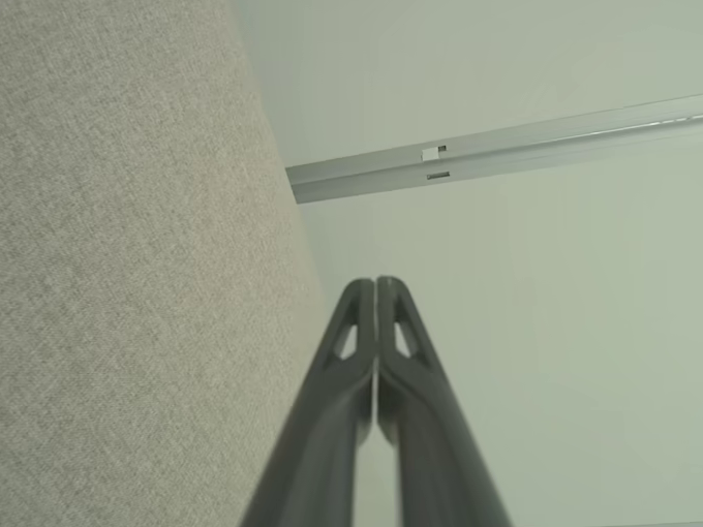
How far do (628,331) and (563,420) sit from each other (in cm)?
24.2

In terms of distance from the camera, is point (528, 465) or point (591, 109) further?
point (528, 465)

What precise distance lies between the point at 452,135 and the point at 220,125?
46.9 centimetres

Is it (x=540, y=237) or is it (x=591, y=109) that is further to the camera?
(x=540, y=237)

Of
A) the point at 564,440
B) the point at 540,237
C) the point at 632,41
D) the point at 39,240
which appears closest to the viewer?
the point at 39,240

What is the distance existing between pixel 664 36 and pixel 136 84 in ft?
2.075

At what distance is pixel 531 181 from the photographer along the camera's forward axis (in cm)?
73.4

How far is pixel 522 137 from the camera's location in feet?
2.282

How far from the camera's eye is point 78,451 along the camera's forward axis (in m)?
0.181

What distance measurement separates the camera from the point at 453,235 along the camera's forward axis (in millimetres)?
808

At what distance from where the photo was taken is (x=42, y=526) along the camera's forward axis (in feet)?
0.544

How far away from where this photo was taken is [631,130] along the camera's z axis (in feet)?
2.167

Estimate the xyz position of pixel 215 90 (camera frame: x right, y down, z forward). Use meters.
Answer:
(-0.085, -0.109, 0.315)

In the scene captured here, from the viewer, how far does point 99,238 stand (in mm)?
203

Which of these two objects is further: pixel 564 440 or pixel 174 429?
pixel 564 440

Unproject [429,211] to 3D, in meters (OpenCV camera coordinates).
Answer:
(0.126, -0.084, 0.793)

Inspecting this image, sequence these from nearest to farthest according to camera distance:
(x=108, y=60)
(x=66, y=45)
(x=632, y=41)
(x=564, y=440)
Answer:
(x=66, y=45) → (x=108, y=60) → (x=632, y=41) → (x=564, y=440)

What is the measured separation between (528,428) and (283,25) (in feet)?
2.840

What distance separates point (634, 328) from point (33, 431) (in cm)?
89.6

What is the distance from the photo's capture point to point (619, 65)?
24.48 inches

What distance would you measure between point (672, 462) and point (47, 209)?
1195 millimetres

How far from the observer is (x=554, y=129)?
680 millimetres

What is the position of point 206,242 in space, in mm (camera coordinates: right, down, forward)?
(-80, -12, 279)
